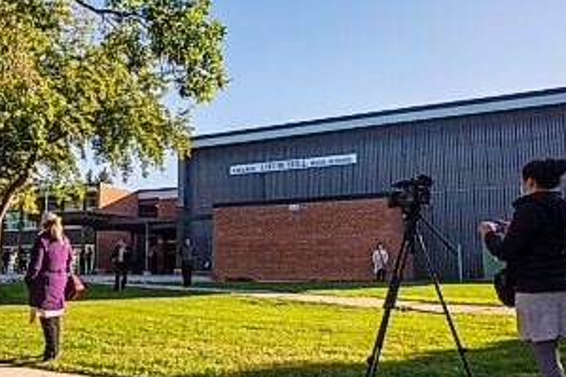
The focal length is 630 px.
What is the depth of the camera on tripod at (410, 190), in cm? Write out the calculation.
Edge pixels: (387, 196), (431, 196)
Real span ≈ 33.1 cm
Apparent span = 431 − 387 = 44 px
Distance from the camera = focal length × real span / apparent span = 630 × 33.1 / 44 = 473.9 cm
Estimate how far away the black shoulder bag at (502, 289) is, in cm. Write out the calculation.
Edge pixels: (501, 268), (511, 307)
Real span ≈ 29.2 cm
Apparent span = √((511 − 501)² + (307 − 268)²) = 40 px
Distance from the camera = focal length × real span / apparent span = 630 × 29.2 / 40 = 459.9 cm
